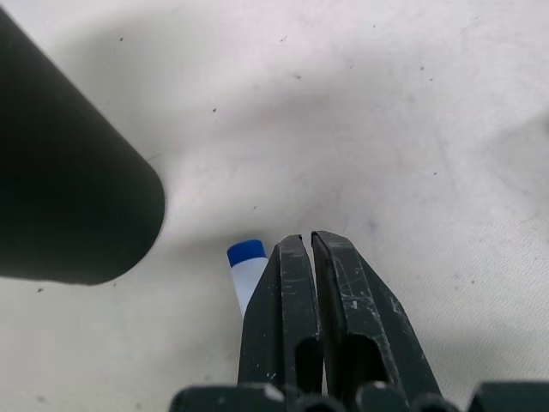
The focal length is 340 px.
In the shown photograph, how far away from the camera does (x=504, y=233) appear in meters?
0.12

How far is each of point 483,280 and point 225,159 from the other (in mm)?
113

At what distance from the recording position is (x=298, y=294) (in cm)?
6.9

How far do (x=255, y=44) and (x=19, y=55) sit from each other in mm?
119

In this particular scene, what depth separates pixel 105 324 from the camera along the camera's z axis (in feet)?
0.44

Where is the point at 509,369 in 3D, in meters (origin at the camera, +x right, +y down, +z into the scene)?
(0.074, 0.051, 0.105)

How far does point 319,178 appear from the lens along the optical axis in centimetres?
14.1

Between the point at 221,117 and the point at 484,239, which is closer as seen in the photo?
the point at 484,239

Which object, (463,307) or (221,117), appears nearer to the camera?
(463,307)

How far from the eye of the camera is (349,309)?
0.218 ft

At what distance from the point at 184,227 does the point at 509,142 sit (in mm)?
136

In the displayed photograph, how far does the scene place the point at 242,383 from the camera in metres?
0.06

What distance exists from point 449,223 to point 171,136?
5.06 inches

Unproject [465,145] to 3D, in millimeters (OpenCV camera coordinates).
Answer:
(77, -25, 135)

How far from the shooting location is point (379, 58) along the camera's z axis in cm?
15.8

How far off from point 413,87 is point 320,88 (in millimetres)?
42

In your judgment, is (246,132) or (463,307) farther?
(246,132)

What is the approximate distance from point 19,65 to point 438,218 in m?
0.14

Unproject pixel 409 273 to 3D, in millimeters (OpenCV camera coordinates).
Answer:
(48, 24, 120)

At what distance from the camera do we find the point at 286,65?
168mm

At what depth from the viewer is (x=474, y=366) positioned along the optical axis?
4.22 inches
